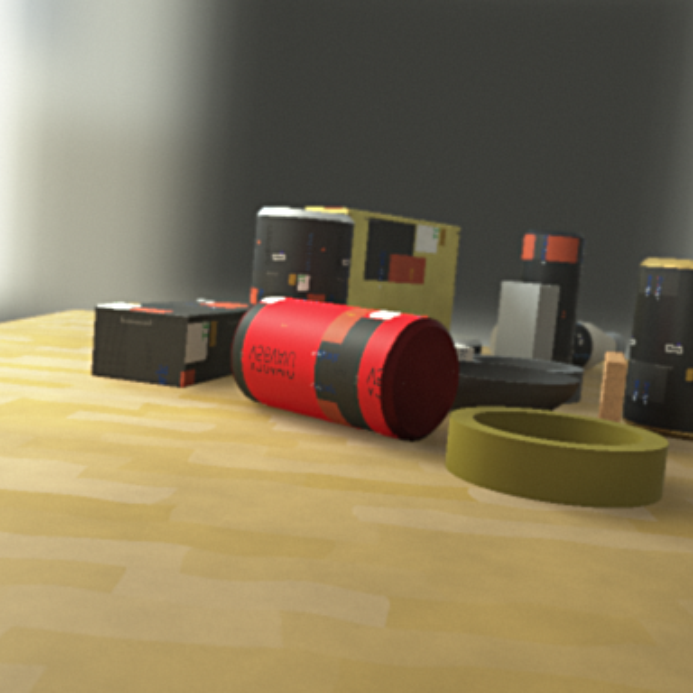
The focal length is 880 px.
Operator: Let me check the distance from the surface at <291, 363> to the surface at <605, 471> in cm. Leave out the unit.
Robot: 18.4
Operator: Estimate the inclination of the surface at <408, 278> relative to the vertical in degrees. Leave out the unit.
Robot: 0
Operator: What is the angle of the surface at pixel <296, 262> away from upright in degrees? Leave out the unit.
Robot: 0
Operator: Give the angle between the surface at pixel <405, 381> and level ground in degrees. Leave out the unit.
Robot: 90
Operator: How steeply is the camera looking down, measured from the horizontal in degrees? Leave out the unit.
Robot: 5
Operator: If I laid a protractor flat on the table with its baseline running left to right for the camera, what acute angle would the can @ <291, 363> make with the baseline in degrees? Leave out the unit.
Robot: 41
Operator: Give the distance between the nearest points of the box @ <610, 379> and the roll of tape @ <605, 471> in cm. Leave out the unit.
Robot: 5.1
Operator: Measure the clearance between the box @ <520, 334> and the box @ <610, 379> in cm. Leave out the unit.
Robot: 18.3
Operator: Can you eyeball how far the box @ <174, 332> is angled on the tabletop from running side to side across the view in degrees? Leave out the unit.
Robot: 76
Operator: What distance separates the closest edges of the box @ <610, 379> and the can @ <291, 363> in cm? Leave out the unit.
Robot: 8.3
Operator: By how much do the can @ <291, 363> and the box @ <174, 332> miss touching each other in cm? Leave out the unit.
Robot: 5.9
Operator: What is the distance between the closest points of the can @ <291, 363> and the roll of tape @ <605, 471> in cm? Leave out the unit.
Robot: 2.8
